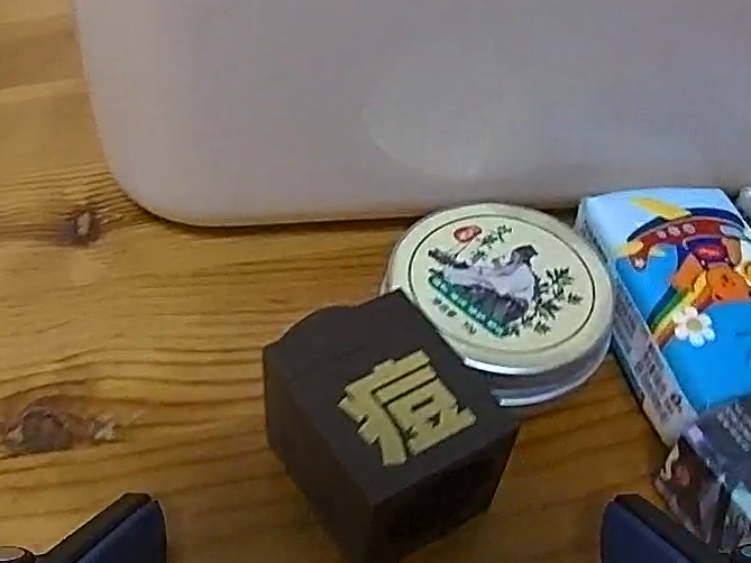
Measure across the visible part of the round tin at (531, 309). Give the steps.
Actual size: about 5.3 cm
Endpoints: (430, 214), (595, 370)
Apparent size = sqrt((595 - 430)^2 + (370 - 214)^2) = 227 px
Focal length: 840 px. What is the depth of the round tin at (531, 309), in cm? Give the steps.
Distance from the camera = focal length * actual size / apparent size = 840 * 5.3 / 227 = 19.6 cm
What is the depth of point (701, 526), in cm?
16.5
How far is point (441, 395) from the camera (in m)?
0.152
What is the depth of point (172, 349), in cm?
19.2
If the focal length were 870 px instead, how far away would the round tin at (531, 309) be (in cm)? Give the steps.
Distance from the camera = focal length * actual size / apparent size = 870 * 5.3 / 227 = 20.3 cm
